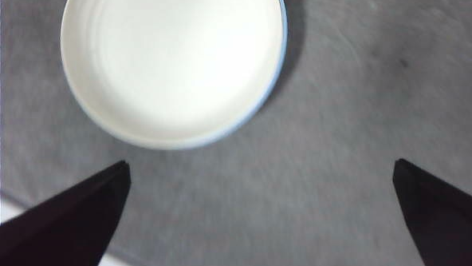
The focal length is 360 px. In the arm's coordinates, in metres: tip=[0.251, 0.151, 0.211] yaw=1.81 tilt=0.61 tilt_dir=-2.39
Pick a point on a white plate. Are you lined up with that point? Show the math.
White plate: pixel (174, 32)
Spot straight below the gripper: (333, 153)
Offset right in the picture: about -0.142 m
Offset up in the picture: about 0.108 m
Picture right, in the arm's axes = (cos(yaw), sin(yaw)) = (cos(1.81), sin(1.81)) = (-0.237, 0.972)
Picture up, in the arm's axes = (-sin(yaw), cos(yaw)) = (-0.972, -0.237)
Move = offset right * picture right + offset up * picture up = -0.142 * (-0.237, 0.972) + 0.108 * (-0.972, -0.237) = (-0.071, -0.164) m
Goal = tip + move = (0.251, 0.151) + (-0.071, -0.164) = (0.180, -0.013) m
Distance to move = sqrt((-0.071)^2 + (-0.164)^2) = 0.179 m
Lined up (within 0.02 m)? 0.179 >= 0.02, so no
